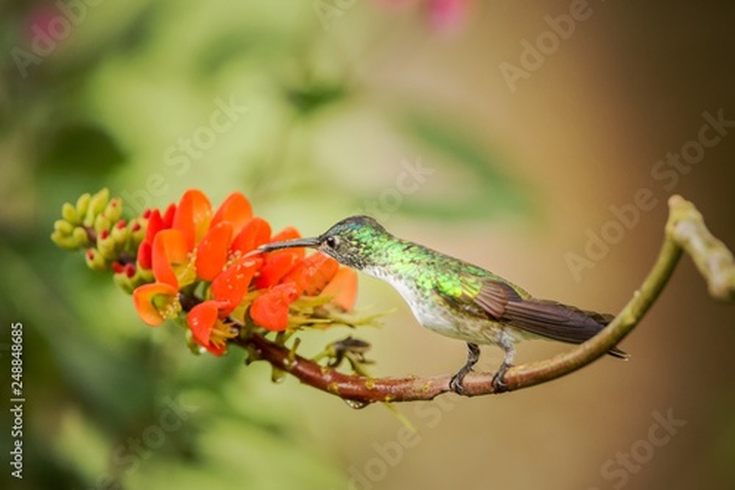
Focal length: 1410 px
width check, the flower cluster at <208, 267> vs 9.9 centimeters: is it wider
Nope.
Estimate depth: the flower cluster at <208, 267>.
Roughly 38.0 centimeters.
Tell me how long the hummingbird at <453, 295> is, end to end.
It comes to about 9.5 centimeters.
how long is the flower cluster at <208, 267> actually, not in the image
8.4 centimeters end to end.
